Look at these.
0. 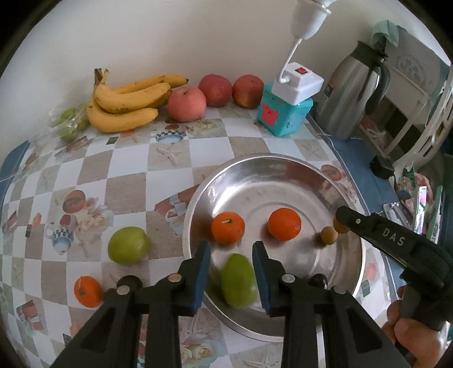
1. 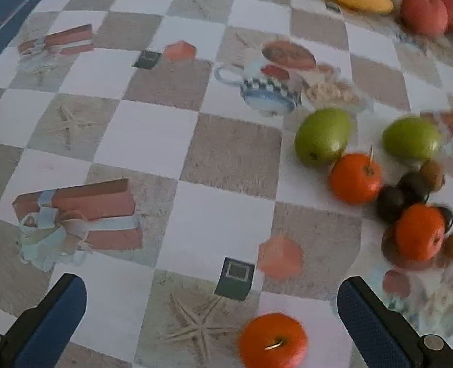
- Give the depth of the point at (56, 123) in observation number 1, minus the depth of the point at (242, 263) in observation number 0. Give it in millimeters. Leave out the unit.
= 55
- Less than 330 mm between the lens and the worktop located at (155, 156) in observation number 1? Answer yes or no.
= Yes.
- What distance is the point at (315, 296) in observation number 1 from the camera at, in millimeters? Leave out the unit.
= 174
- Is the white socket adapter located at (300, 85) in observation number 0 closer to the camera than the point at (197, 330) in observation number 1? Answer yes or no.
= No.
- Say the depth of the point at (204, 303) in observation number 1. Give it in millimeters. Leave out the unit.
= 168
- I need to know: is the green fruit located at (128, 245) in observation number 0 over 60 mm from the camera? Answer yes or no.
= Yes.
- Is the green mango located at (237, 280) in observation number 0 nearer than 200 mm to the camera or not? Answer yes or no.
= Yes.
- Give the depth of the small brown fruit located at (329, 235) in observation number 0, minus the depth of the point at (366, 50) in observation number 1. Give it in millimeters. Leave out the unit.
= -89
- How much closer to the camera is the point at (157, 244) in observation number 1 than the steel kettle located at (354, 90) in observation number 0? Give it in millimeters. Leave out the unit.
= 75
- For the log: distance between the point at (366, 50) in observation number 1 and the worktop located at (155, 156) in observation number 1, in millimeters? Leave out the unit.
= 251
